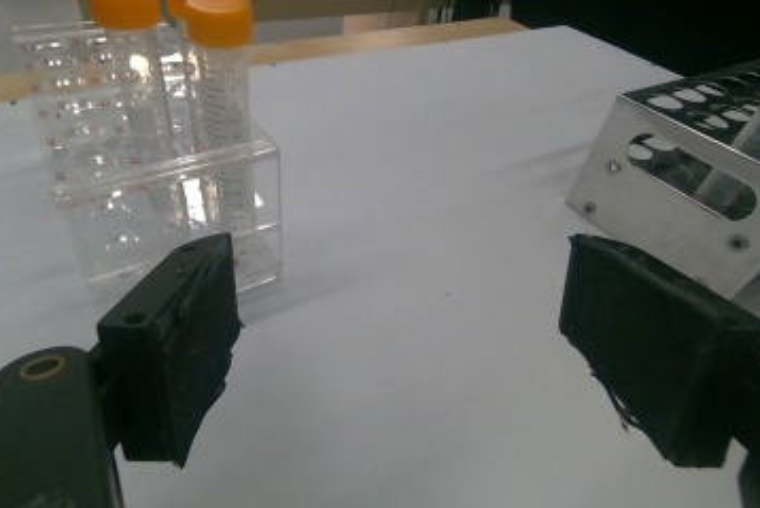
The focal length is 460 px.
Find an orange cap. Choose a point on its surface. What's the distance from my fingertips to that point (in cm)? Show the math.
Where the fingertips would meet: at (393, 263), depth ≈ 11.2 cm
Orange cap: at (213, 28), depth ≈ 14.3 cm
Ahead = object depth − fingertip depth = 14.3 − 11.2 = 3.1 cm
Right of the fingertips ≈ -5.3 cm
Down from the fingertips ≈ -7.3 cm
Total distance = √(ahead² + right² + down²) = √(3.1² + (-5.3)² + (-7.3)²) = 9.5 cm
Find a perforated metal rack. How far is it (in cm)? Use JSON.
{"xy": [724, 239], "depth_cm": 22.4}
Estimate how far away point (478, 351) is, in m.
0.206
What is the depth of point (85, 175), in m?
0.157
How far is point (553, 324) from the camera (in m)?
0.222
